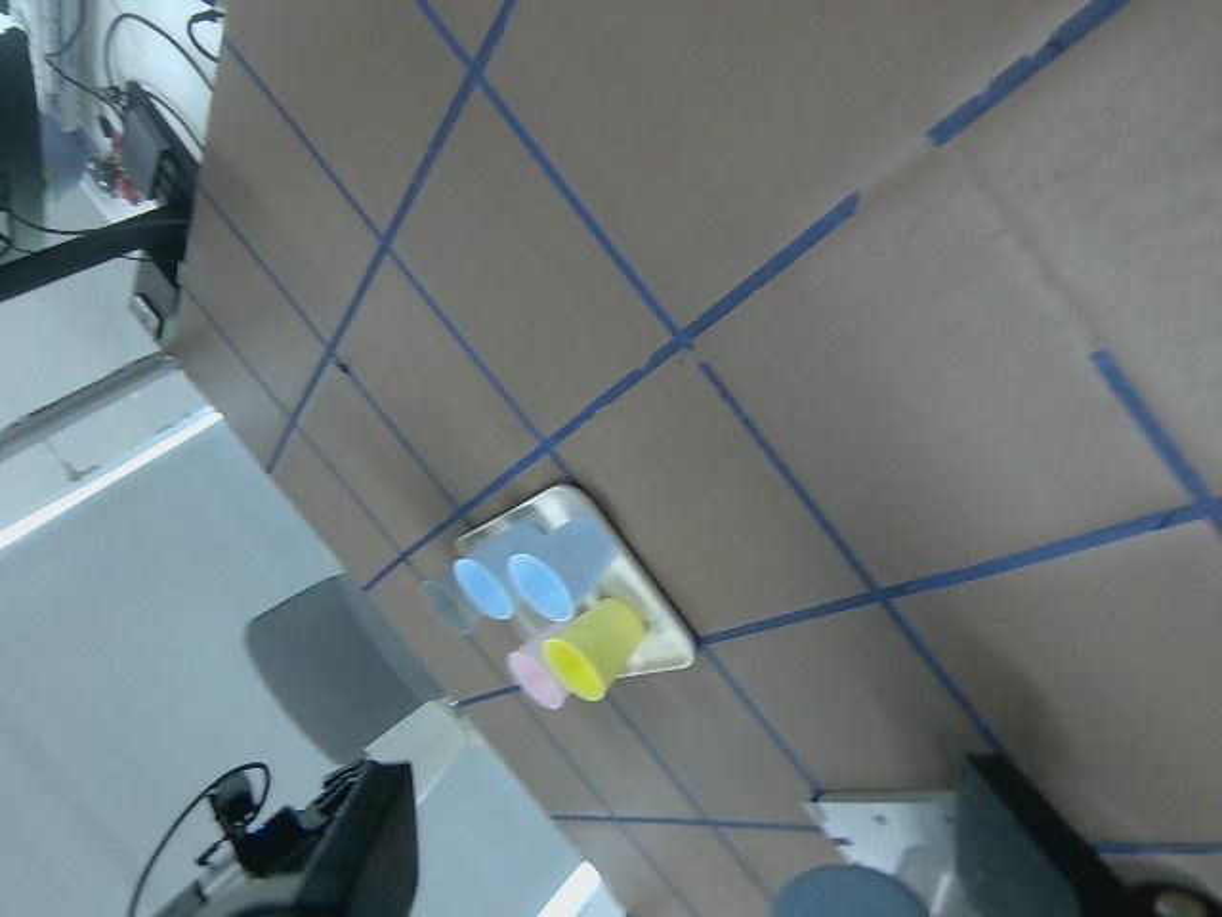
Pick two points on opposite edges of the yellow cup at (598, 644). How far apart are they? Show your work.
True size: about 10.3 cm
Edges: (561, 682), (632, 610)
Apparent size = sqrt((632 - 561)^2 + (682 - 610)^2) = 101 px
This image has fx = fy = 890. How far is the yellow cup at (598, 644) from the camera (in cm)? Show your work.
Depth = focal length * true size / apparent size = 890 * 10.3 / 101 = 90.8 cm
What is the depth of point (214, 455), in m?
2.470
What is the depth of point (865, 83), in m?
0.453
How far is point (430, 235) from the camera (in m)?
0.767
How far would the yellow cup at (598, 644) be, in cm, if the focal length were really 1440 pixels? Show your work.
Depth = focal length * true size / apparent size = 1440 * 10.3 / 101 = 146.9 cm
